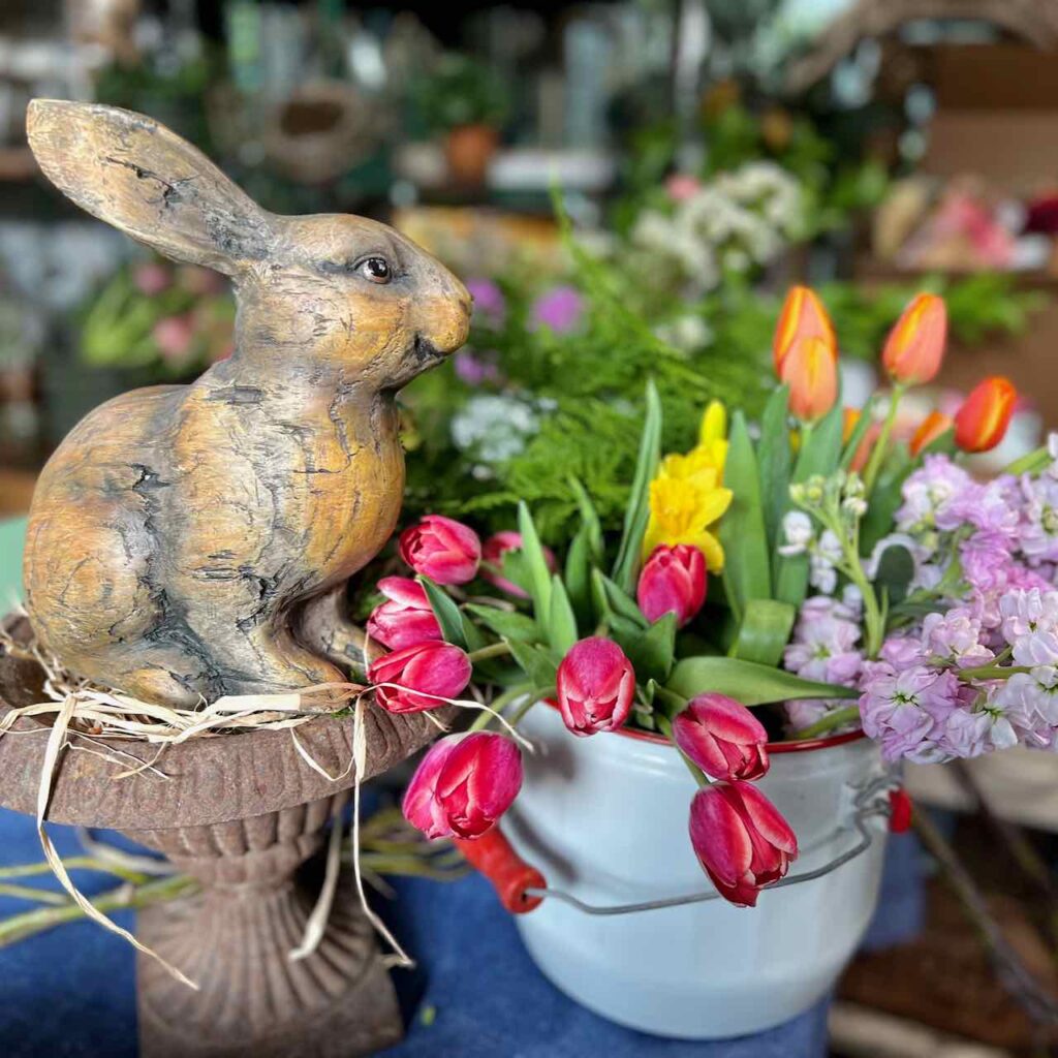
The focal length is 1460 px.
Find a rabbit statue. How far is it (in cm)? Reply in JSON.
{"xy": [231, 446], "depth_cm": 67.8}
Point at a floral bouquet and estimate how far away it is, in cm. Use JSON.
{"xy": [748, 600], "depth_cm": 77.4}
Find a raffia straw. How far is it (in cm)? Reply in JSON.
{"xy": [54, 856], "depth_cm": 69.0}
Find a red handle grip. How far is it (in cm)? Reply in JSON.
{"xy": [503, 870], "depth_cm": 77.3}
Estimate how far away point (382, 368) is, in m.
0.682
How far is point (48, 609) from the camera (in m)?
0.695
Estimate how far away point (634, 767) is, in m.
0.745
